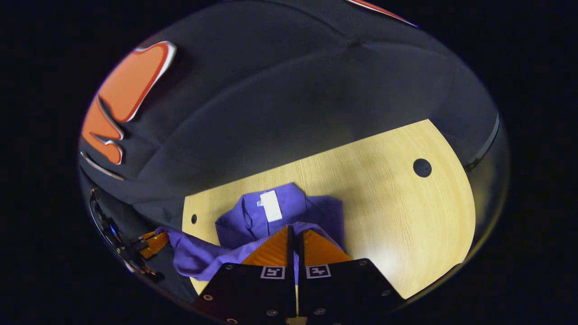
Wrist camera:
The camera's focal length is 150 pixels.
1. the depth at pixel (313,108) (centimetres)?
It's about 20.5 cm away.
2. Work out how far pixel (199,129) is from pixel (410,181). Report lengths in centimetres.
roughly 44.7 cm
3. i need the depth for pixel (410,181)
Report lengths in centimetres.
25.5 cm.
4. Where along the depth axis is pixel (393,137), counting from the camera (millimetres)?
It's 329 mm away.
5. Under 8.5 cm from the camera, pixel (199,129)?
No.
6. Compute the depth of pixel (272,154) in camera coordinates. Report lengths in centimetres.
33.9 cm from the camera.
